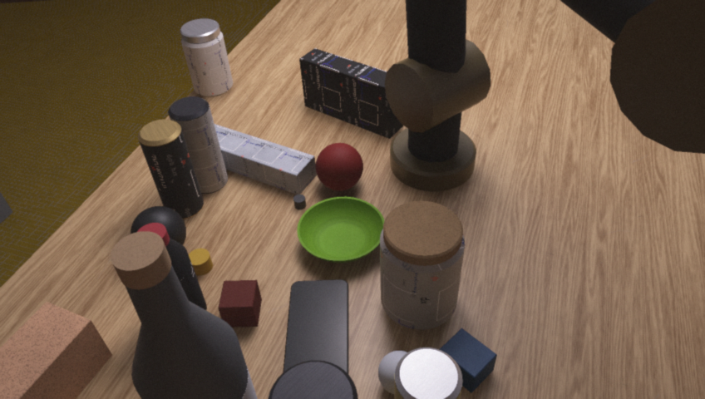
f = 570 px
the phone at (318, 323) vs the bowl at (341, 229) nearer - The phone.
camera depth of the box at (266, 160) - 79.8 cm.
est. distance the phone at (318, 323) to the bowl at (341, 229) - 14.9 cm.
depth to the point at (191, 127) - 72.7 cm.
distance from camera to the cube at (240, 303) - 61.9 cm.
depth at the point at (115, 106) - 235.1 cm.
depth of the point at (458, 7) - 64.9 cm.
